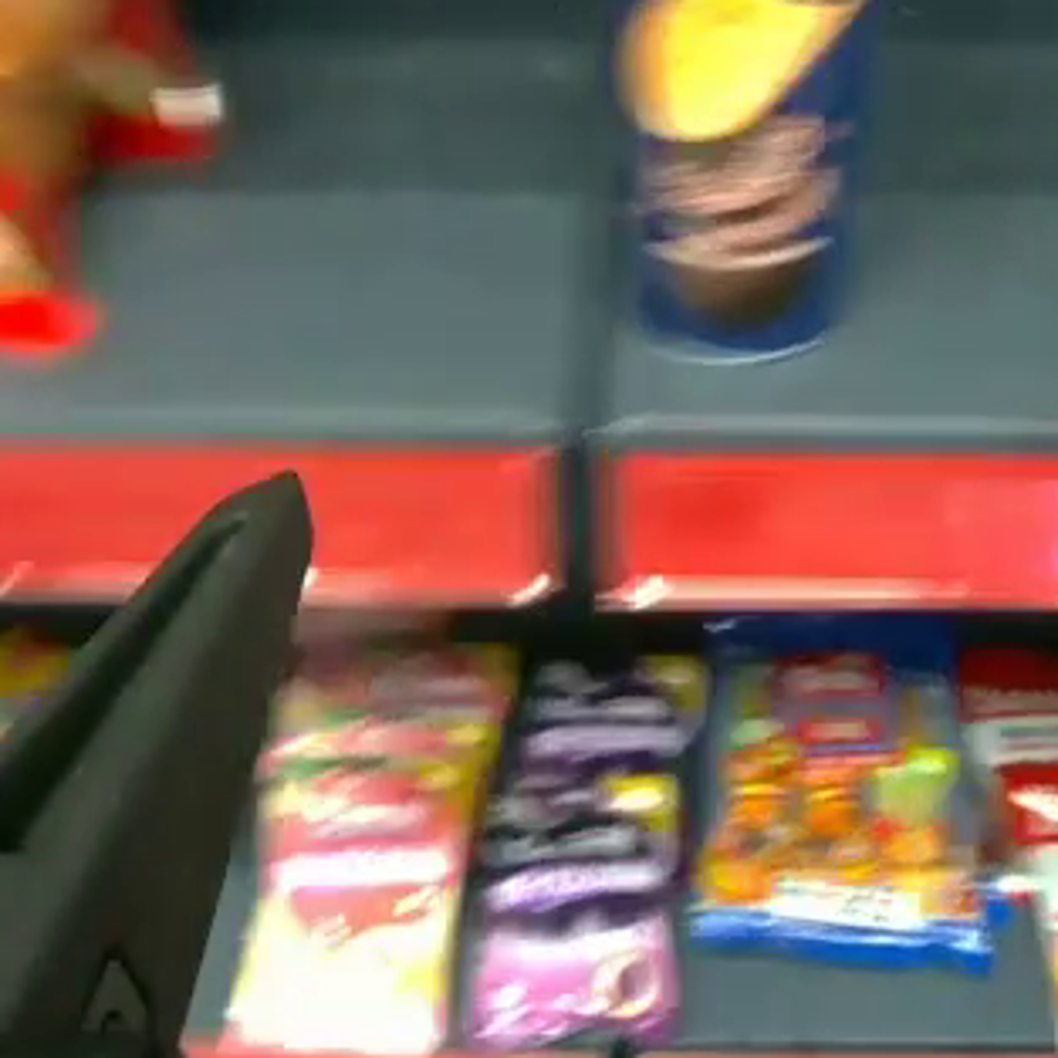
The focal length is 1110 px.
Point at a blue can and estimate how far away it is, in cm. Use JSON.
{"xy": [748, 11], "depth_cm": 24.5}
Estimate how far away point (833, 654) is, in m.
0.71
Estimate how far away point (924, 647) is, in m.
0.72
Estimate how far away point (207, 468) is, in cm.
29.3
